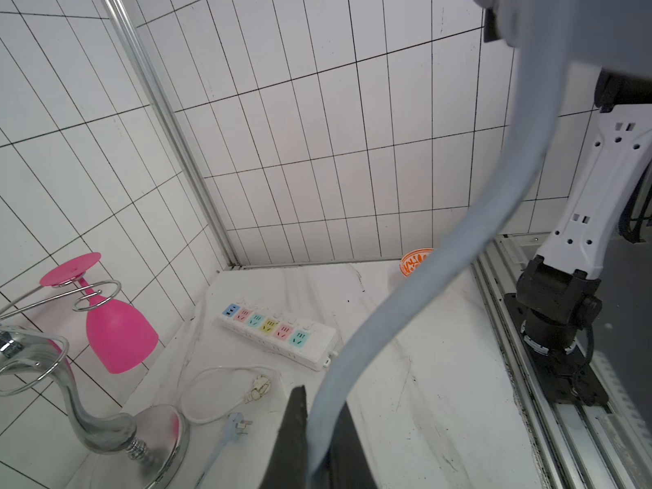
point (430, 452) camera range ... 37.7 cm
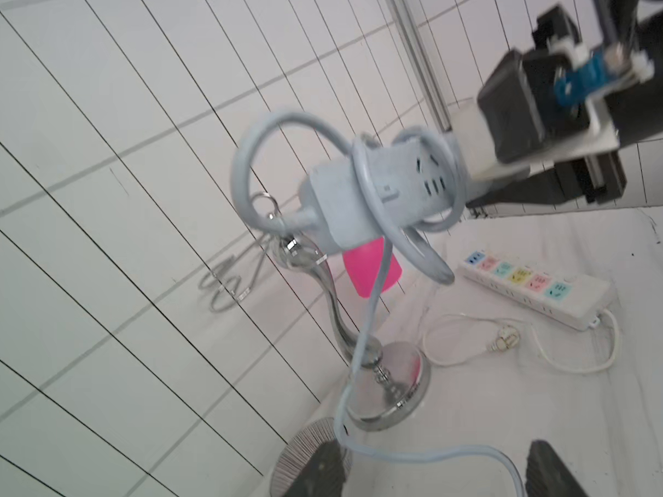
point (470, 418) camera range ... 46.8 cm
